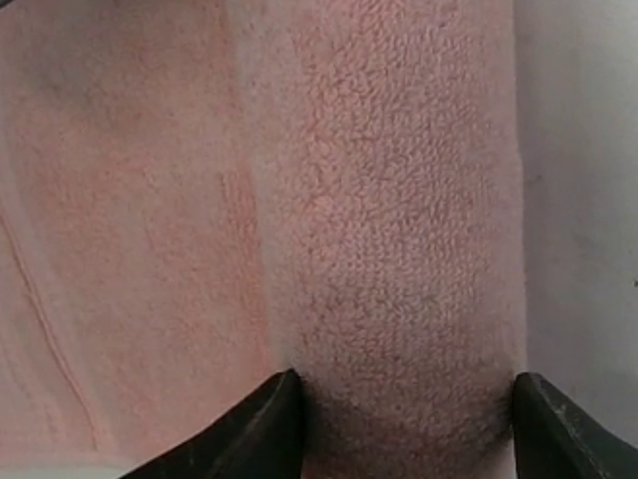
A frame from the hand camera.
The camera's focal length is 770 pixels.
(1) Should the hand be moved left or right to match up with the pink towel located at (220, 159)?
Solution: left
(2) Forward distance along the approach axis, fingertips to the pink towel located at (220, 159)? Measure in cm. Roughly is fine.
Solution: 6 cm
